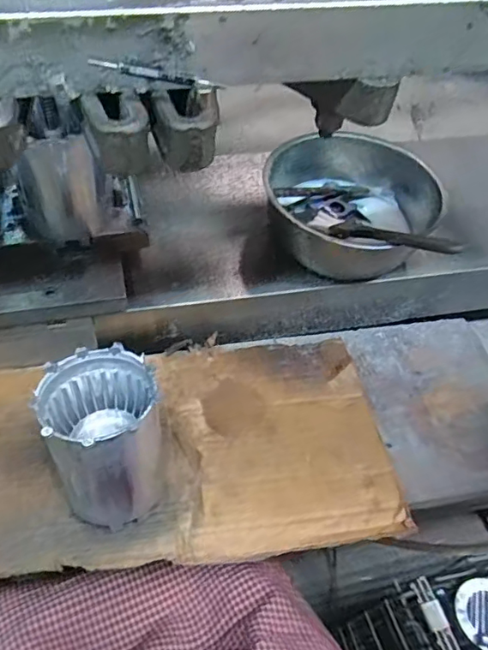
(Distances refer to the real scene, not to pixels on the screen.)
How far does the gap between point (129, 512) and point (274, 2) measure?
37.4 centimetres

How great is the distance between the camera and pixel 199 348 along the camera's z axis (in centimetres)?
57.7

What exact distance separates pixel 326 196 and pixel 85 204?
277 mm

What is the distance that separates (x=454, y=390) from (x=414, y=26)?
391mm

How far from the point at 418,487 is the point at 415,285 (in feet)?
0.743

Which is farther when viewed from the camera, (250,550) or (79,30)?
(250,550)

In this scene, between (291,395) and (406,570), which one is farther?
(406,570)

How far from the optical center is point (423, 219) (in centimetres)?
61.7

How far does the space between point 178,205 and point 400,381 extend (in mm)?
333

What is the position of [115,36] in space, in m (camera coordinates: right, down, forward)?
(-0.063, -0.141, 0.253)

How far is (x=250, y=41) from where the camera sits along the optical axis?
274 millimetres

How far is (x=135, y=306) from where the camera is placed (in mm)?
563

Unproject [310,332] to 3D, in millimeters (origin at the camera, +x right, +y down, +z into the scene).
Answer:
(77, 9, 635)

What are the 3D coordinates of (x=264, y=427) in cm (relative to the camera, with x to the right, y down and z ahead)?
(1.9, 10.1, 52.5)

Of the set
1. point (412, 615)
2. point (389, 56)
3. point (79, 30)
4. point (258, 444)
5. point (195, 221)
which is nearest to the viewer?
point (79, 30)

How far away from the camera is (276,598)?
0.587 m

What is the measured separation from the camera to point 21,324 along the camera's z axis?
485mm

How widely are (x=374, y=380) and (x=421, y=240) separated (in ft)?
0.539

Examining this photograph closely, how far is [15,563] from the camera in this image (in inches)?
16.79

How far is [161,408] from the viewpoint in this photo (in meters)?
0.529

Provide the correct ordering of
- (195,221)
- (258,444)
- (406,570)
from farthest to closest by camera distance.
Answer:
(406,570) > (195,221) > (258,444)

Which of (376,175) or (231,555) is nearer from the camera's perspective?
(231,555)

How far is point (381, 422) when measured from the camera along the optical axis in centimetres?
55.2
